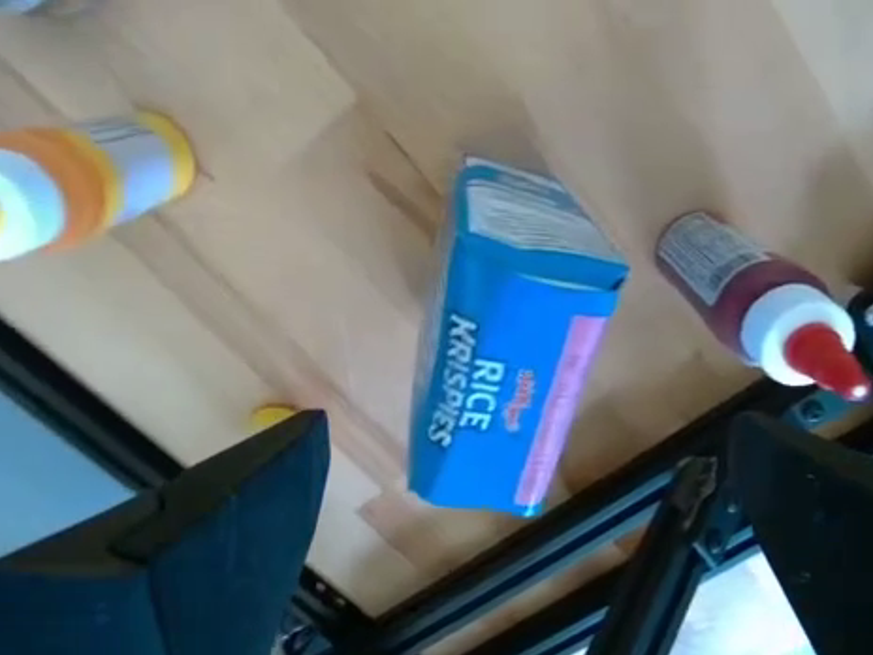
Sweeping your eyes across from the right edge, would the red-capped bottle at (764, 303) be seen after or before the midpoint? before
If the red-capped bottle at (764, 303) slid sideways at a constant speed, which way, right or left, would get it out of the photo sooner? right
